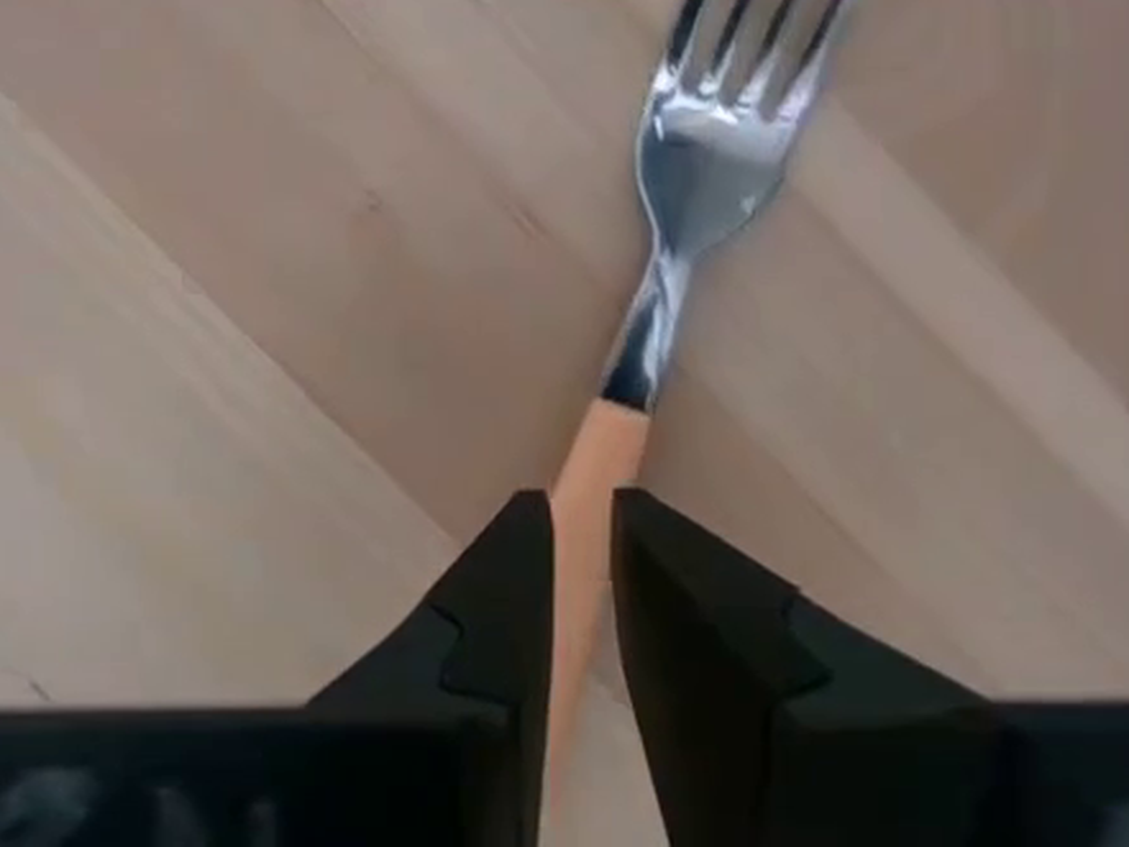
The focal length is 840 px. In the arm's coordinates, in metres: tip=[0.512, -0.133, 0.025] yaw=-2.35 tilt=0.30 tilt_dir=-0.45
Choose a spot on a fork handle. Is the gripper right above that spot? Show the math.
Fork handle: pixel (608, 446)
Going straight down, the gripper lands at: (588, 497)
Gap right in the image ≈ 0.003 m
Gap up in the image ≈ 0.008 m
Image right, in the arm's axes = (cos(yaw), sin(yaw)) = (cos(-2.35), sin(-2.35)) = (-0.703, -0.711)
Image up, in the arm's axes = (-sin(yaw), cos(yaw)) = (0.711, -0.703)
Move = gap right × image right + gap up × image up = 0.003 × (-0.703, -0.711) + 0.008 × (0.711, -0.703) = (0.004, -0.008) m
Goal = tip + move = (0.512, -0.133) + (0.004, -0.008) = (0.516, -0.141) m
Distance to move = √(0.004² + (-0.008)²) = 0.009 m
Lined up (within 0.02 m)? 0.009 < 0.02, so yes
